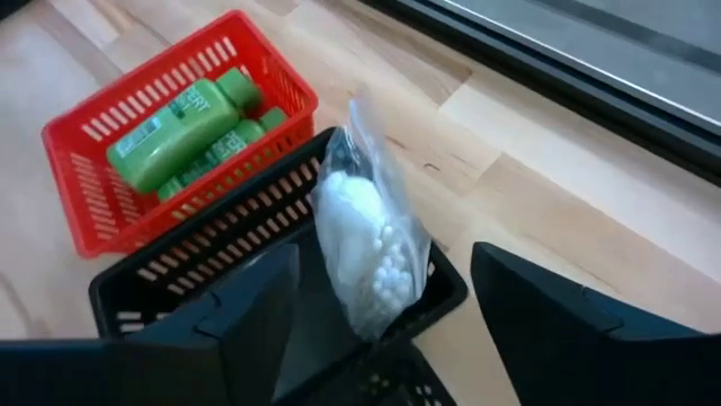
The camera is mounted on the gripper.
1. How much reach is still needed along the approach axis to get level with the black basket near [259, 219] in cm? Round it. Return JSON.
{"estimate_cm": 10}
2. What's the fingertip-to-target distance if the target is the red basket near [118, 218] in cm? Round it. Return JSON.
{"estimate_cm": 20}
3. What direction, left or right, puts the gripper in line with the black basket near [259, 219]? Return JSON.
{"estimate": "left"}
